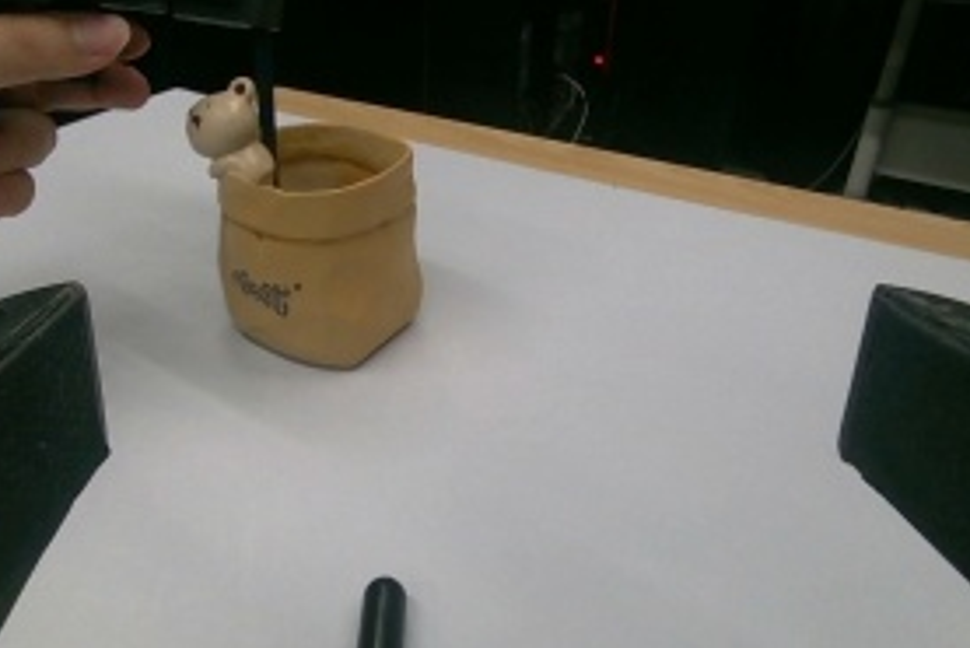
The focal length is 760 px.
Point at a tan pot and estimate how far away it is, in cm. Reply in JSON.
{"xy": [316, 243], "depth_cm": 27.2}
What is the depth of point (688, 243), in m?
0.379
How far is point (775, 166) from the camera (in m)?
1.700
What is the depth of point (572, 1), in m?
1.890
